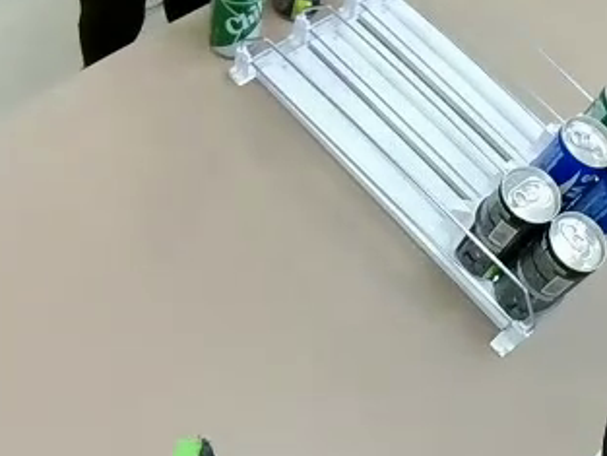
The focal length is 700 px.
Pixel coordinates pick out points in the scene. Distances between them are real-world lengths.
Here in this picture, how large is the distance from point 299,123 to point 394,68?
0.420ft

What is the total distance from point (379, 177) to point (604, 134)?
0.21 meters

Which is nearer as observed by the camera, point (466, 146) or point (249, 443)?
point (249, 443)

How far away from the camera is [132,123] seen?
2.129 ft

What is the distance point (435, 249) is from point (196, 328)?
226 mm

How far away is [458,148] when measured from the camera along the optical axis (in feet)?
2.27

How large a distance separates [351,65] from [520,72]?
0.20 metres

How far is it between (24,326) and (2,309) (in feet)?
0.08

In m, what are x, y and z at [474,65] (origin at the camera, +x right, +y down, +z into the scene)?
(0.187, -0.182, 0.750)

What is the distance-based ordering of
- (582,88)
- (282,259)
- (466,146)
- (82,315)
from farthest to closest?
1. (582,88)
2. (466,146)
3. (282,259)
4. (82,315)

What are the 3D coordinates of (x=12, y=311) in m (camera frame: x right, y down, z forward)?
(-0.244, 0.068, 0.552)

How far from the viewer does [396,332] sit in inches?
23.57

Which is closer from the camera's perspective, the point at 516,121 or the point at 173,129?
the point at 173,129

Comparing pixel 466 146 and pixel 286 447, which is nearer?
pixel 286 447

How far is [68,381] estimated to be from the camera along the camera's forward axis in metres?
0.54

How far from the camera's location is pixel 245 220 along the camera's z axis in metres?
0.62

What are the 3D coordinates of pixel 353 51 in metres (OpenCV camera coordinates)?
(0.052, -0.186, 0.726)

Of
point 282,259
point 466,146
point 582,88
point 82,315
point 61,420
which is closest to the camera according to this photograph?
point 61,420

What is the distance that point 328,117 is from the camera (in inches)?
26.83

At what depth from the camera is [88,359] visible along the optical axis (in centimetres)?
54.5

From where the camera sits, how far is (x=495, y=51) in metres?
0.77

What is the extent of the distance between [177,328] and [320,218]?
16.5 cm

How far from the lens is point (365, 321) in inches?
23.56
